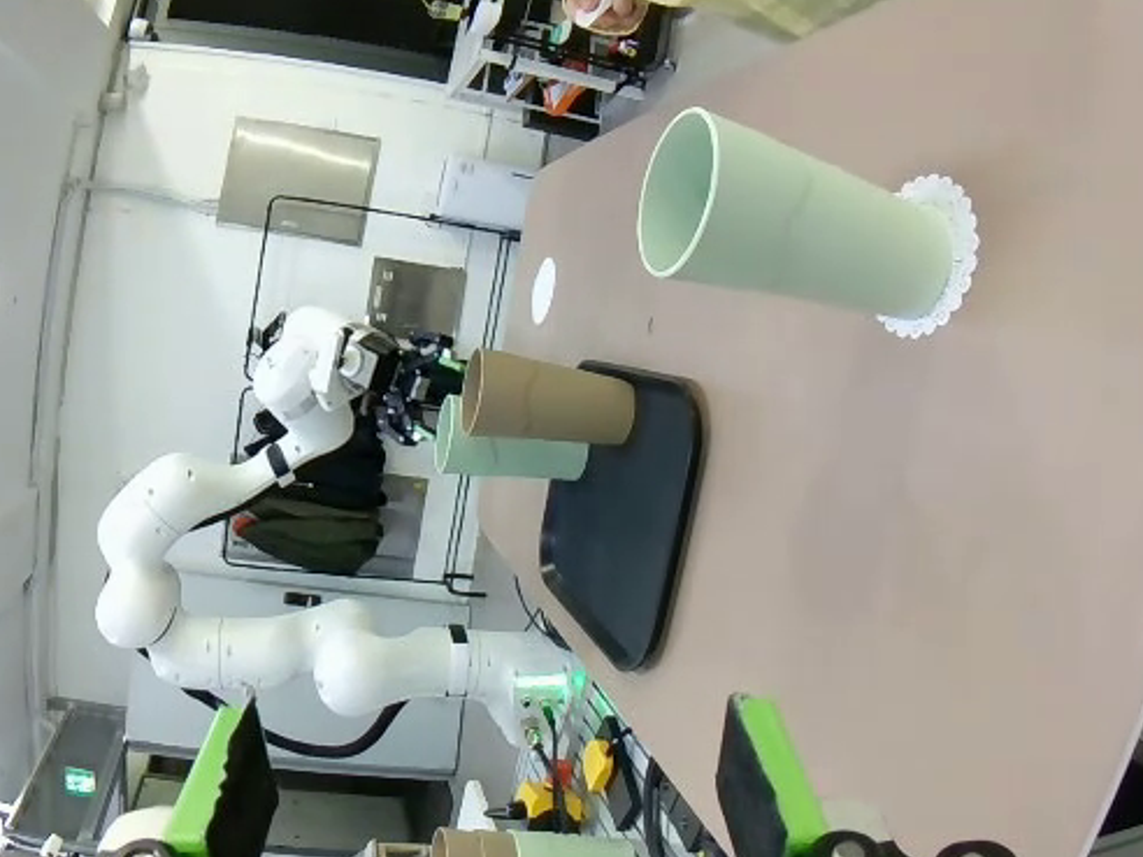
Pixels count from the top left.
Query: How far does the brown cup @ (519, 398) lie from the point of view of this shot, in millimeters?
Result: about 769 mm
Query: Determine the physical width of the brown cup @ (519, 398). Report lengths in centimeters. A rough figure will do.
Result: about 7 cm
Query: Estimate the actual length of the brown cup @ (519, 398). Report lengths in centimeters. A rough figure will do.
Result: about 16 cm
